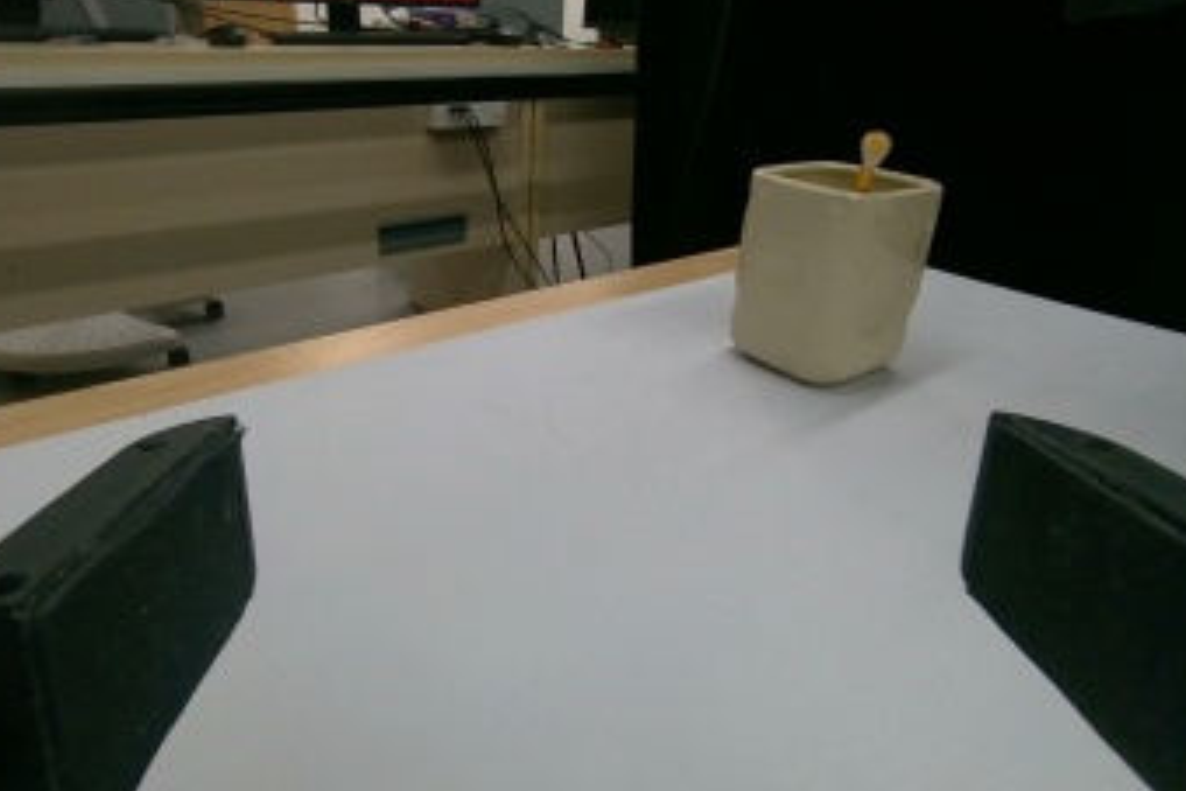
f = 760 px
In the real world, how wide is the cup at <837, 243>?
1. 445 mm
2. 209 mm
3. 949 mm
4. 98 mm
4
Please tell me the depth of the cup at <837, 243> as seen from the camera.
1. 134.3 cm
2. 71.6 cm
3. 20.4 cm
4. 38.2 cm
4
